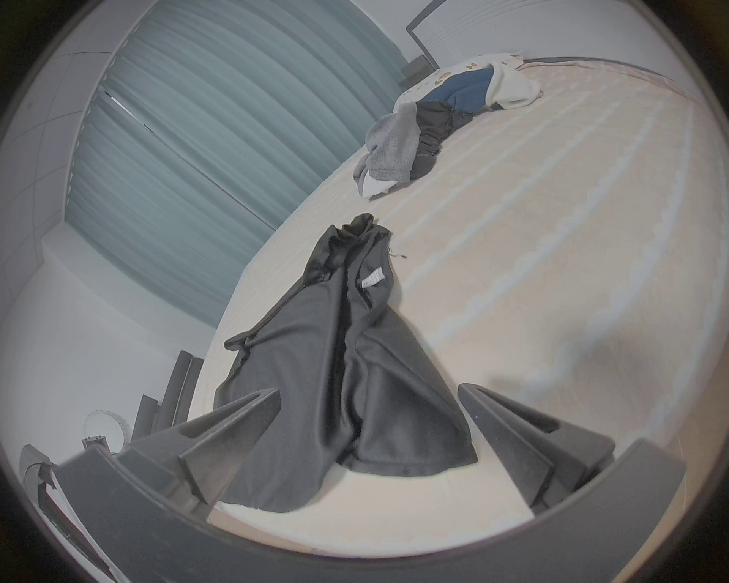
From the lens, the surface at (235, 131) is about 39.5 inches away.
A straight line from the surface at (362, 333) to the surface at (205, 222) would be 76.0 inches long.
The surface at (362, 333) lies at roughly 6.5 inches from the camera.
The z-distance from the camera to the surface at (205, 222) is 53.9 inches.
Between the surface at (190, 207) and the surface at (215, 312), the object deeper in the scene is the surface at (215, 312).
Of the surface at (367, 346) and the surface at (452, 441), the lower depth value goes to the surface at (452, 441).
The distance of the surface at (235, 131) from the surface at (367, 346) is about 68.2 inches.
